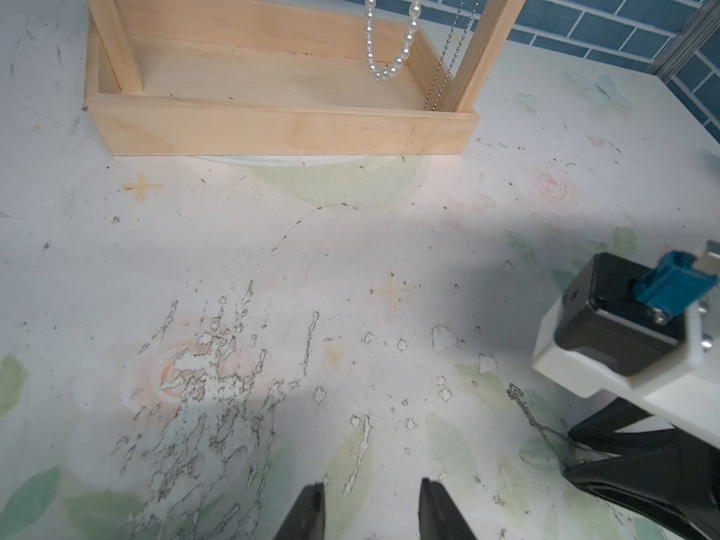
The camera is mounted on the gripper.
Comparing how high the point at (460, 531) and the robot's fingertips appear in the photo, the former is lower.
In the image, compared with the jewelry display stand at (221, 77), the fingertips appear lower.
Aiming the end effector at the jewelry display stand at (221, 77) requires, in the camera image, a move up.
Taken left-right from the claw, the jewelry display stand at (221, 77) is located 5.2 inches left.
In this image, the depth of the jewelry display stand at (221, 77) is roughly 11.1 inches.
